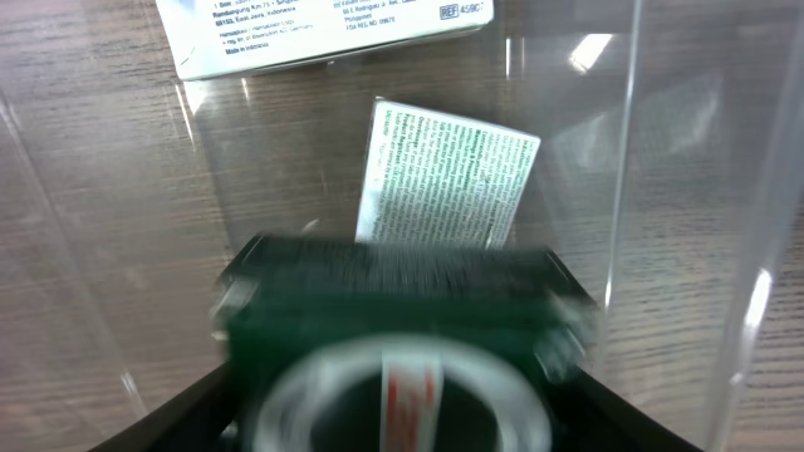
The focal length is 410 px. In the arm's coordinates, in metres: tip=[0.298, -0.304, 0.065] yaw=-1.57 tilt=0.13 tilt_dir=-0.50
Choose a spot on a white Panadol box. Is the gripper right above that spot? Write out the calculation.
White Panadol box: at (230, 35)
Going straight down, the gripper lands at: (388, 248)
Gap right in the image ≈ -0.039 m
Gap up in the image ≈ 0.074 m
Image right, in the arm's axes = (cos(yaw), sin(yaw)) = (cos(-1.57), sin(-1.57)) = (0.001, -1.000)
Image up, in the arm's axes = (-sin(yaw), cos(yaw)) = (1.000, 0.001)
Move = gap right * image right + gap up * image up = -0.039 * (0.001, -1.000) + 0.074 * (1.000, 0.001) = (0.074, 0.039) m
New position = tip + move = (0.298, -0.304) + (0.074, 0.039) = (0.372, -0.265) m
Length of the move = sqrt(0.074^2 + 0.039^2) = 0.084 m
Lined up (within 0.02 m)? 0.084 >= 0.02, so no
